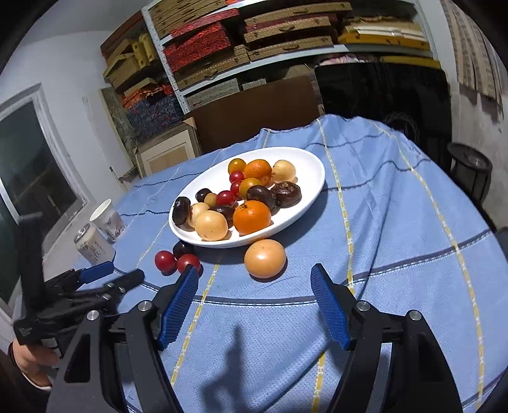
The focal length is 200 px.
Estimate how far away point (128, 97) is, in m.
1.205
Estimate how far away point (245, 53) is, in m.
0.899
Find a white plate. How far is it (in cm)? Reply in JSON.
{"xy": [309, 168], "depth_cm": 30.1}
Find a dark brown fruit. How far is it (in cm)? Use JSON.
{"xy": [288, 194], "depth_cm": 25.6}
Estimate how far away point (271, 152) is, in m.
0.378
